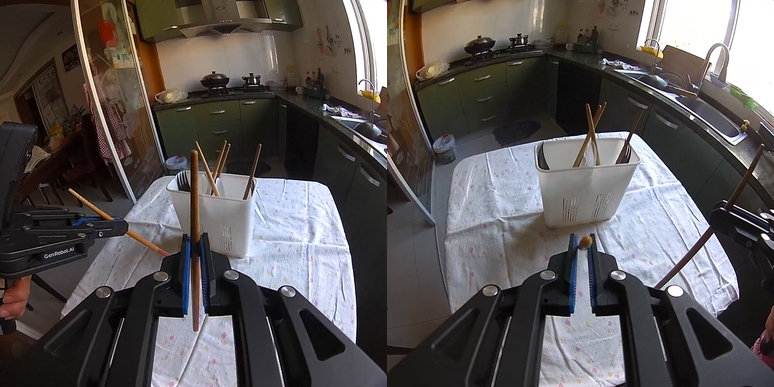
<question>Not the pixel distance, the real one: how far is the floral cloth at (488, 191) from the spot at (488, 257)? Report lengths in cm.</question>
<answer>16.0 centimetres</answer>
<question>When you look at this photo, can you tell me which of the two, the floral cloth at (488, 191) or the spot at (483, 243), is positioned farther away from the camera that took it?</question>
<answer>The floral cloth at (488, 191)</answer>
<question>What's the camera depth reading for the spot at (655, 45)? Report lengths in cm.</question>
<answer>105.8 centimetres</answer>
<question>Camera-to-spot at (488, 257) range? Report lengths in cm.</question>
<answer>29.1 centimetres</answer>
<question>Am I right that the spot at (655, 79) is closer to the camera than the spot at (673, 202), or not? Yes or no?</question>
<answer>No</answer>
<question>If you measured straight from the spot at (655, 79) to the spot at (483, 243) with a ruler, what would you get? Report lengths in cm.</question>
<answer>113.8 centimetres</answer>
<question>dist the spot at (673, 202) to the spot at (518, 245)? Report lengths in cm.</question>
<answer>37.1 centimetres</answer>
